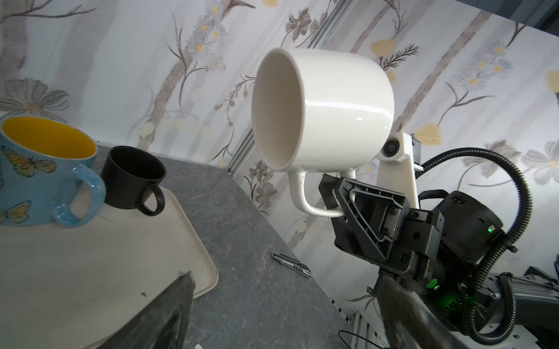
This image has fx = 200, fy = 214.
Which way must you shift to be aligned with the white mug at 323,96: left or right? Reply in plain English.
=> To center on the white mug at 323,96, the arm must translate right.
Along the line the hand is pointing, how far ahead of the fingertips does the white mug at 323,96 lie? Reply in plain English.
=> For the fingertips to be even with the white mug at 323,96, the arm must advance 6.1 cm.
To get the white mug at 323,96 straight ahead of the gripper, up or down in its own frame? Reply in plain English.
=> In the end effector's frame, pointing straight at the white mug at 323,96 requires the gripper to move up.
